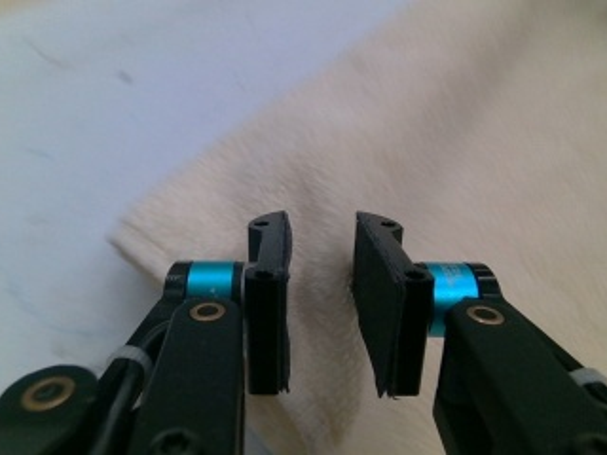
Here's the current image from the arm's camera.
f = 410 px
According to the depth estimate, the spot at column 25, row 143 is 17.1 centimetres from the camera.
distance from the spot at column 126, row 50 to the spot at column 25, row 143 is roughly 7.5 centimetres
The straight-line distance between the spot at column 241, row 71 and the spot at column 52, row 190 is 10.9 centimetres.
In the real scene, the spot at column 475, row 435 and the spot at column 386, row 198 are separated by 10.6 centimetres, point to point.
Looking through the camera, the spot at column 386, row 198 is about 16.5 centimetres away.
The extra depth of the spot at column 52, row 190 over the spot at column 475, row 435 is 8.9 centimetres.
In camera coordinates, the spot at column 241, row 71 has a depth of 21.1 centimetres.
